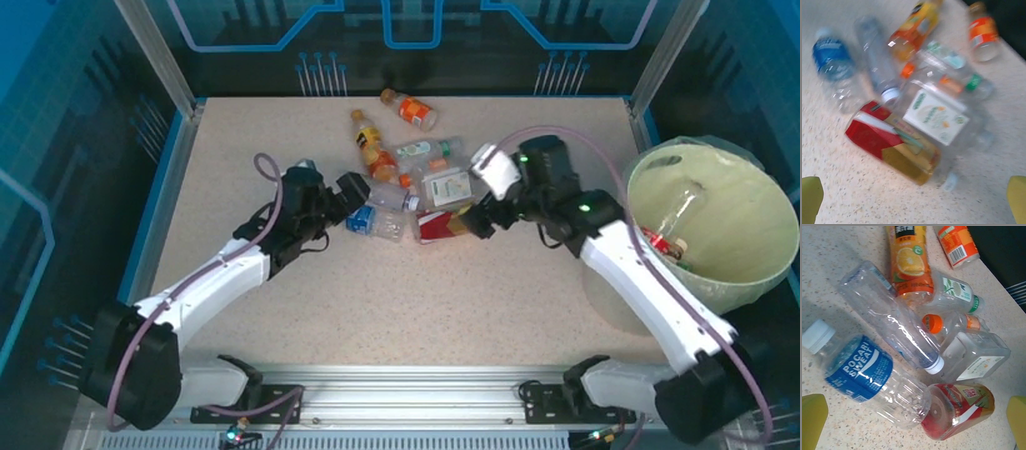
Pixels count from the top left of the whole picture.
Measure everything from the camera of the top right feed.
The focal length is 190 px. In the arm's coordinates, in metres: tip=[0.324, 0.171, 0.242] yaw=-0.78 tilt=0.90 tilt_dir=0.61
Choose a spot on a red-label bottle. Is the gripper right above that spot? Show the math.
Red-label bottle: at (894, 147)
Where the gripper would land: (882, 196)
Error right in the image ≈ 0.007 m
Error up in the image ≈ 0.061 m
Image right, in the arm's axes = (cos(yaw), sin(yaw)) = (cos(-0.78), sin(-0.78)) = (0.711, -0.703)
Image up, in the arm's axes = (-sin(yaw), cos(yaw)) = (0.703, 0.711)
Move = error right × image right + error up × image up = 0.007 × (0.711, -0.703) + 0.061 × (0.703, 0.711) = (0.048, 0.038) m
Target = tip + move = (0.324, 0.171) + (0.048, 0.038) = (0.372, 0.209) m
Distance to move = √(0.048² + 0.038²) = 0.061 m
Lined up (within 0.02 m)? 0.061 ≥ 0.02, so no
